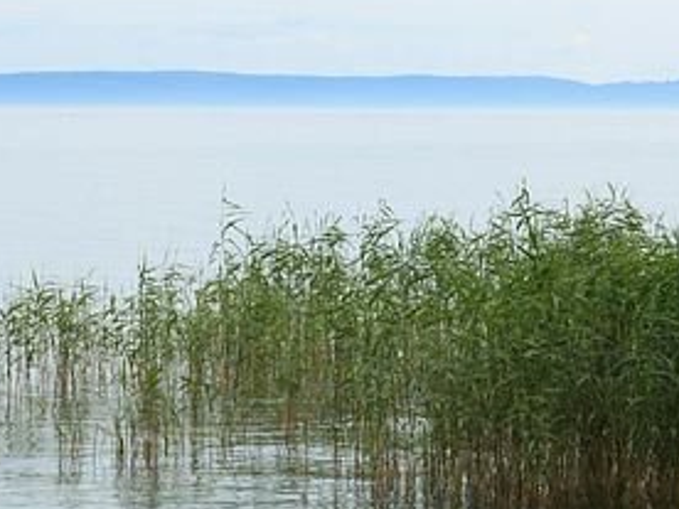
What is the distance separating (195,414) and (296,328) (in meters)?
3.91

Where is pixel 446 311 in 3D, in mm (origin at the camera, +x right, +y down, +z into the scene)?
(1408, 745, 28540)

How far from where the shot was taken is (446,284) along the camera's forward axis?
29579 millimetres

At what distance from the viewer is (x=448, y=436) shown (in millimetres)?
27106

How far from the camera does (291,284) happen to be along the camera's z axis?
134 feet

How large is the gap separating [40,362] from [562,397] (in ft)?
60.0

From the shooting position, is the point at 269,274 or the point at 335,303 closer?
the point at 335,303

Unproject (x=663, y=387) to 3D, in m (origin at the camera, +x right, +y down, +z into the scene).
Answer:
(3.88, 1.59, 26.03)

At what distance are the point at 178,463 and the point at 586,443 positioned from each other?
7.97 meters

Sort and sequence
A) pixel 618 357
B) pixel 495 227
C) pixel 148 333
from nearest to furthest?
pixel 618 357
pixel 495 227
pixel 148 333

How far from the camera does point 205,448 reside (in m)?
33.3

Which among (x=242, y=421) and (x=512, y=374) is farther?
(x=242, y=421)

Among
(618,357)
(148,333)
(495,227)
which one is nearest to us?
(618,357)

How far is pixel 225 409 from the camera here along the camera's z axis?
36.7 m

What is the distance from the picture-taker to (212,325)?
38.3 meters

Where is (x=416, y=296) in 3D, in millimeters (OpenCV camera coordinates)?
(1124, 607, 31463)

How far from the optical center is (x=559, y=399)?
26140 millimetres

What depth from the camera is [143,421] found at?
32918 millimetres

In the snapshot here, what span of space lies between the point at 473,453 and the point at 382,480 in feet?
4.95

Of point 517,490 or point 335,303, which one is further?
point 335,303

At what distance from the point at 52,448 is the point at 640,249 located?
10.9 metres

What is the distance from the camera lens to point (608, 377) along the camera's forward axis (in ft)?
85.2

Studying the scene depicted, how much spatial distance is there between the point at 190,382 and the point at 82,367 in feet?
24.6
